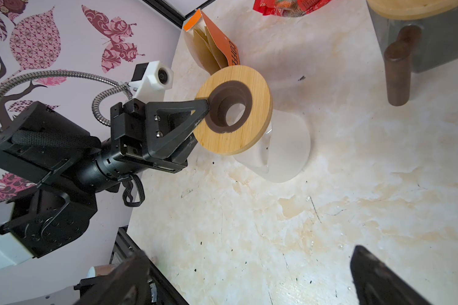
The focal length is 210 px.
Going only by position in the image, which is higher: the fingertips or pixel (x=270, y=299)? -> the fingertips
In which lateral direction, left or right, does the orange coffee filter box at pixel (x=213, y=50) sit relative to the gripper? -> left
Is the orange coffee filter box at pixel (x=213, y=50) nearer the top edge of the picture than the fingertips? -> yes
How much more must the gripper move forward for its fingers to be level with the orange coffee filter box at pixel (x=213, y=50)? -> about 38.3 cm
